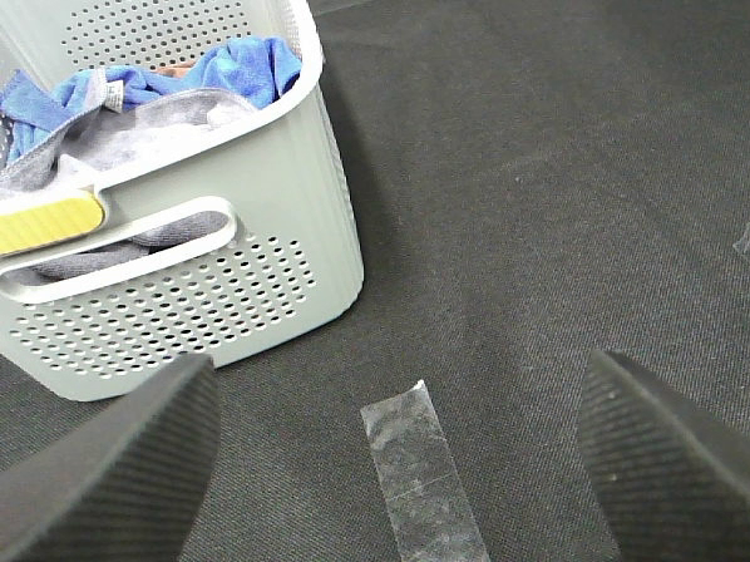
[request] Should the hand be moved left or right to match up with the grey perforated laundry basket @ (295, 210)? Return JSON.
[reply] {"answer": "left"}
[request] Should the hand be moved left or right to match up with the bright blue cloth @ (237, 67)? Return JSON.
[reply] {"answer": "left"}
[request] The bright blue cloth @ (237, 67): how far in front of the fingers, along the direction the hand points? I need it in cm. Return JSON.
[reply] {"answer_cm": 42.4}
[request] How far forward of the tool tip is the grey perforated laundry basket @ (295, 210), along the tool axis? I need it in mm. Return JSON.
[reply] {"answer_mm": 233}
